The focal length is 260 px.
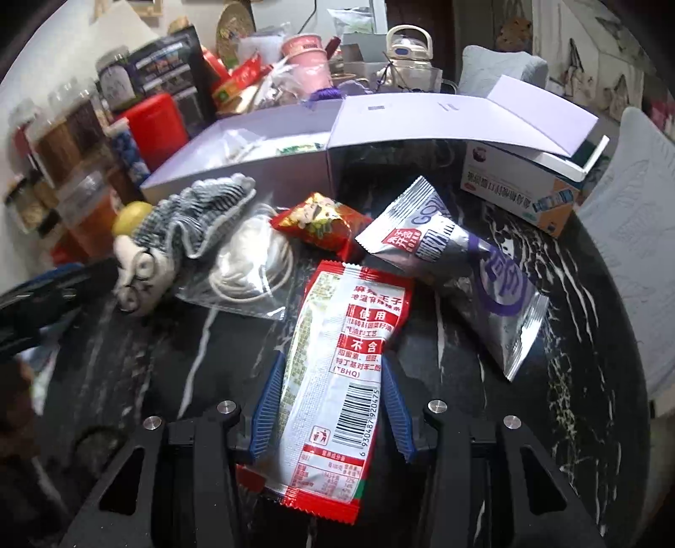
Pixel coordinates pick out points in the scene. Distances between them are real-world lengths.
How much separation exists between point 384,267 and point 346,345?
7.2 cm

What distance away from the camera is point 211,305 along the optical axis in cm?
17.9

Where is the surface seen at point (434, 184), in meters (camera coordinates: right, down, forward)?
(0.107, -0.108, 0.242)

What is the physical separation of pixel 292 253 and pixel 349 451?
136 millimetres

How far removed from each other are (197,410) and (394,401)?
0.393 ft

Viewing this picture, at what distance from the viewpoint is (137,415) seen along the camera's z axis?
128 millimetres

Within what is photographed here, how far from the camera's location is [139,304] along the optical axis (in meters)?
0.14

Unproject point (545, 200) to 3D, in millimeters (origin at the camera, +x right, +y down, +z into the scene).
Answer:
(192, -79, 165)

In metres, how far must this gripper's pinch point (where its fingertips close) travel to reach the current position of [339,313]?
0.02

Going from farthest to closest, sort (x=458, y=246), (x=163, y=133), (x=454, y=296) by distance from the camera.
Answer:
(x=163, y=133), (x=454, y=296), (x=458, y=246)

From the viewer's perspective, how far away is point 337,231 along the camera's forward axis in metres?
0.17

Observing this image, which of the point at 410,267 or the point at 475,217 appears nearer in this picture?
the point at 410,267

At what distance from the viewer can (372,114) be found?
0.738ft

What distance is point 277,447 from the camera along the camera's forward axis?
92mm

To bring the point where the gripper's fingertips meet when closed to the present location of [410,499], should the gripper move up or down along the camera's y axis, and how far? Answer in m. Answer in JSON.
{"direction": "down", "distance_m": 0.068}

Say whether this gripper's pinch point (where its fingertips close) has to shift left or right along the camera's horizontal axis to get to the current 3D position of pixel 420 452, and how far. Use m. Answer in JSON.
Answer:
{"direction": "right", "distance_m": 0.024}

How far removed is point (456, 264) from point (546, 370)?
0.10 metres

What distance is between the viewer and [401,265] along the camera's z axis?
13.4cm

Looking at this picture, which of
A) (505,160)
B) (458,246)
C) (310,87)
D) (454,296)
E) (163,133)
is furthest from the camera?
(310,87)

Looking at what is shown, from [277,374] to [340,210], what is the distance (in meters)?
0.12

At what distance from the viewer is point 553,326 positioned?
13.2 centimetres

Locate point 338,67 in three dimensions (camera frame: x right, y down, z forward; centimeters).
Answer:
(1.4, -53.3, 46.1)

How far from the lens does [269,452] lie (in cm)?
9.0

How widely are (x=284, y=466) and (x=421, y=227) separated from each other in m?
0.13

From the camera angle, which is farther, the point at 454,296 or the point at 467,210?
the point at 467,210

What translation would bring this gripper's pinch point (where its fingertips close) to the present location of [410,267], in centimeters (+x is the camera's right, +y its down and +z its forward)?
(4.0, -4.7, 0.4)
